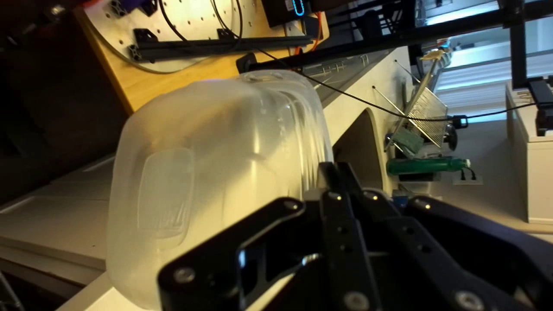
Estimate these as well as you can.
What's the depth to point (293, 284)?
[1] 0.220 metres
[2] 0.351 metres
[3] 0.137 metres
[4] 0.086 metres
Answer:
4
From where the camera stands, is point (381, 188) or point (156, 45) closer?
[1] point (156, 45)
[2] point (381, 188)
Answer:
1
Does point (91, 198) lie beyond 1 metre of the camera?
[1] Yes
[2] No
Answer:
2
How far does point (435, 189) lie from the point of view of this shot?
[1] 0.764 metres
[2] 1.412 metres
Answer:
2
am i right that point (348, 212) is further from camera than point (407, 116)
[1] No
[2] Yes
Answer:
1
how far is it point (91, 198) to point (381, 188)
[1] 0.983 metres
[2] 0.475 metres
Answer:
1
